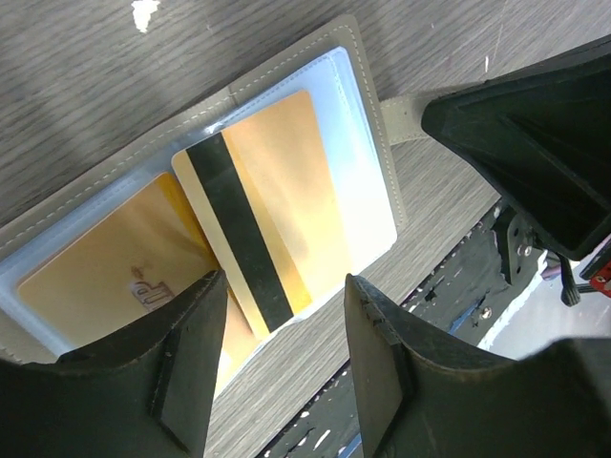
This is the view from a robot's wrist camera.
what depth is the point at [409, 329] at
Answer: Roughly 91 mm.
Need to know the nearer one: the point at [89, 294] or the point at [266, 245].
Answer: The point at [89, 294] is closer.
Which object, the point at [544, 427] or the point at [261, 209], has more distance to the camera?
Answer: The point at [261, 209] is more distant.
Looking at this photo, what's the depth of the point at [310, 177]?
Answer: 157 mm or so.
